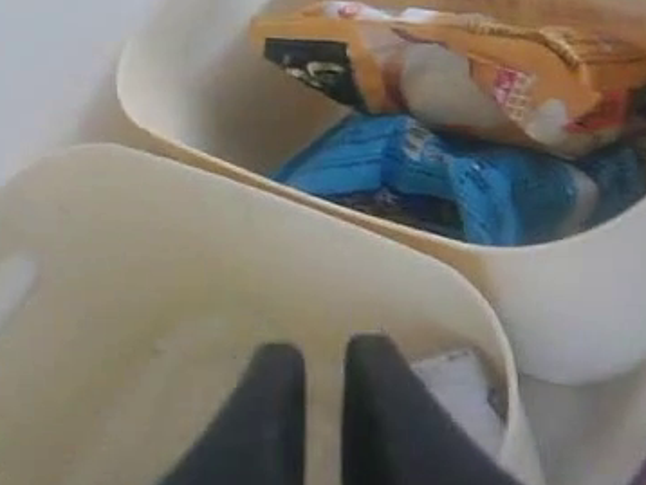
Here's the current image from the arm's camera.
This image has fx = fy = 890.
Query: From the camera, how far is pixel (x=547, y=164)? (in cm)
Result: 34.5 centimeters
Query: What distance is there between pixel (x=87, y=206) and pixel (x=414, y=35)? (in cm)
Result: 15.5 centimeters
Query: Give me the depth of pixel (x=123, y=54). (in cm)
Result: 37.9 centimeters
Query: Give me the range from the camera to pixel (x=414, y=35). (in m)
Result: 0.323 meters
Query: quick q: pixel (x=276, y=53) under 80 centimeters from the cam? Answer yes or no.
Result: yes
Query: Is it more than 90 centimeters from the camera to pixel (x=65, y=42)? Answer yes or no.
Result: no
